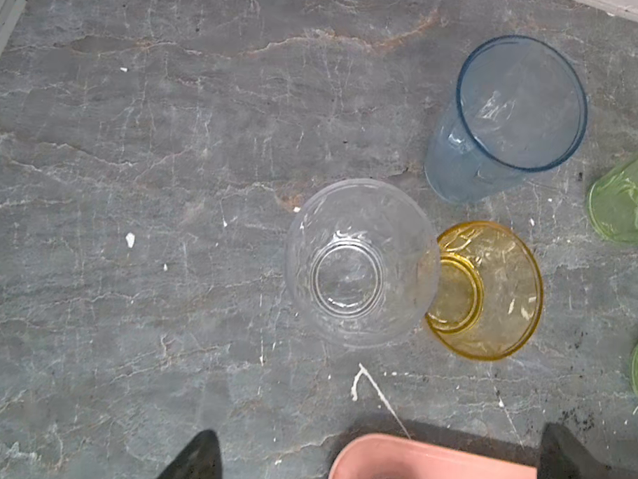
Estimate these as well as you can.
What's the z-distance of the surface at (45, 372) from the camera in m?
0.380 metres
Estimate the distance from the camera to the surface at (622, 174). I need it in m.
0.340 metres
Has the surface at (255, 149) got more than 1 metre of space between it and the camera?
no
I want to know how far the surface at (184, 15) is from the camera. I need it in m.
0.420 metres
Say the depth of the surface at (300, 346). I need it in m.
0.381 metres
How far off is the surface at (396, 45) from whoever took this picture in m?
0.420 metres
